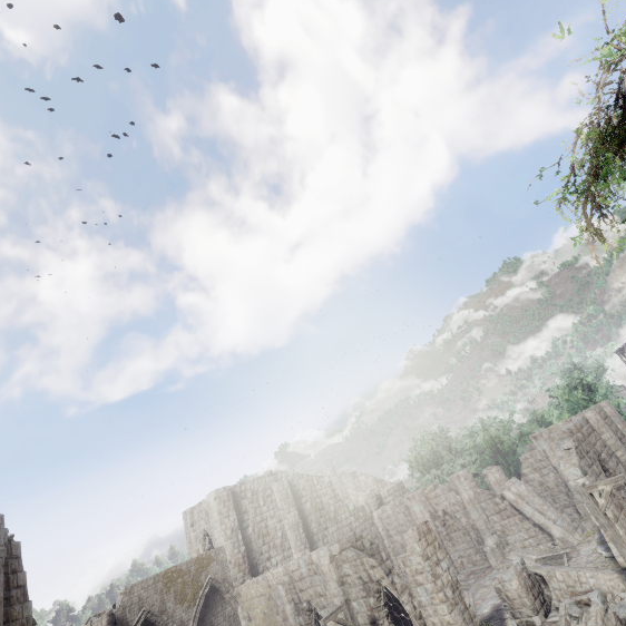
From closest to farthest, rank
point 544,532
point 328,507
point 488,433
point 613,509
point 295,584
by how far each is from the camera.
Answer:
point 613,509
point 295,584
point 544,532
point 328,507
point 488,433

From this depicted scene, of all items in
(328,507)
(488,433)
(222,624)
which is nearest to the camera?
(222,624)

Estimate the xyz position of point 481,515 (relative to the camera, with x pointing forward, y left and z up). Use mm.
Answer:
(25857, -12290, -14687)

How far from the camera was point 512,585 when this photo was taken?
15930mm

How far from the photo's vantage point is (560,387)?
32309 millimetres

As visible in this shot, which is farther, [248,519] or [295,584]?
[248,519]

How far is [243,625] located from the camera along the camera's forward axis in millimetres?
22180

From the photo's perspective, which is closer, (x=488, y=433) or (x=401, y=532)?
(x=401, y=532)

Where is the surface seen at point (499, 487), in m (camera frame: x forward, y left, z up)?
(29.48, -15.52, -14.47)

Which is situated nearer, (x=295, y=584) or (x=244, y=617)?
(x=295, y=584)

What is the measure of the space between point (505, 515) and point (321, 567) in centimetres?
1508

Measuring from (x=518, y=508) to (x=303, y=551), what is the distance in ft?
51.0

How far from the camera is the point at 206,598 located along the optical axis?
2198cm

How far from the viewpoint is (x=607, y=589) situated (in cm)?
1384

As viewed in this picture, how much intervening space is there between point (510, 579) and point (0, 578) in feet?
64.5

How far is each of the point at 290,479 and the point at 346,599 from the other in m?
16.1

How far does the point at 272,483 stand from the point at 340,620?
15733mm

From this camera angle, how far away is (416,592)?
14.0 metres

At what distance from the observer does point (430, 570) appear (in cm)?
1363

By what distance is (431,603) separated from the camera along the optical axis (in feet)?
44.3

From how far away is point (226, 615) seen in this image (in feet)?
72.6

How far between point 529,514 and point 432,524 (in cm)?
793

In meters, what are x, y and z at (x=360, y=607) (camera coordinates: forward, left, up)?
(16.24, -2.16, -13.29)
